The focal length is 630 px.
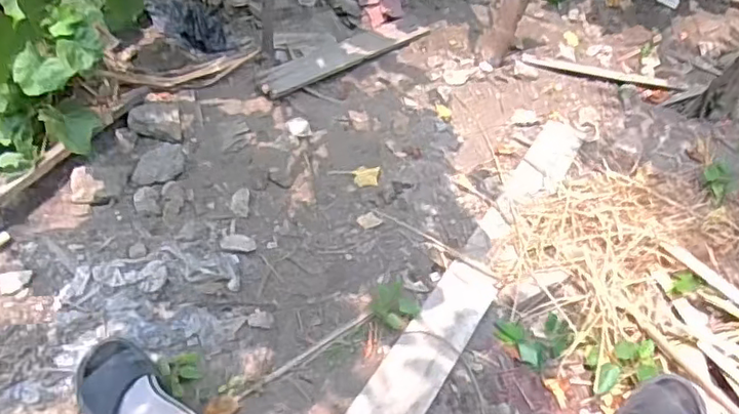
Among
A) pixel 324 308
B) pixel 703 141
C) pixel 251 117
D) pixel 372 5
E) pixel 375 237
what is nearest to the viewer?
pixel 324 308

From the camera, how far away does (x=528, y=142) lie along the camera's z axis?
63.04 inches

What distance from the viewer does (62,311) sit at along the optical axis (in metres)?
1.135

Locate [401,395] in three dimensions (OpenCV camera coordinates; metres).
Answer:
(0.054, 0.313, 1.047)

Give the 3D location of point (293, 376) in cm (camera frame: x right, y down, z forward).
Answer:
(-13.1, 29.1, 107.9)

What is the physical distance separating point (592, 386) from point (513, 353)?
0.144 m

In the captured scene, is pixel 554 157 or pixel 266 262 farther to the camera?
pixel 554 157

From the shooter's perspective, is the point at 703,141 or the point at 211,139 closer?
the point at 211,139

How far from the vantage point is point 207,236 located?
1286 mm

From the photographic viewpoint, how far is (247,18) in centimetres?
170.9

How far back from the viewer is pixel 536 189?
58.16 inches

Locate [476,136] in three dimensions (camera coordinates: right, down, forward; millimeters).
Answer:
(272, -178, 1598)

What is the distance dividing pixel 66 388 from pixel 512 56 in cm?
137.7

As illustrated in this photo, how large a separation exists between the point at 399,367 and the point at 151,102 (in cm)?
84.1

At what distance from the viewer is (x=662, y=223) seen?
1.347 metres

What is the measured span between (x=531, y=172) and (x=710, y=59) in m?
0.828

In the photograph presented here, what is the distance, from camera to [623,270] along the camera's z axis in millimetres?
1274

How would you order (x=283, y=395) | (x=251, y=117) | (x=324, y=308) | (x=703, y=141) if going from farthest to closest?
1. (x=703, y=141)
2. (x=251, y=117)
3. (x=324, y=308)
4. (x=283, y=395)

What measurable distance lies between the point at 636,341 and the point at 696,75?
3.431 ft

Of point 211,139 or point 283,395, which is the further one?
point 211,139

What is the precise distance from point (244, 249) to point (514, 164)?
69.5cm

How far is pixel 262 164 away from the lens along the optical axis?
1.427 meters

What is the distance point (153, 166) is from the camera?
1369mm
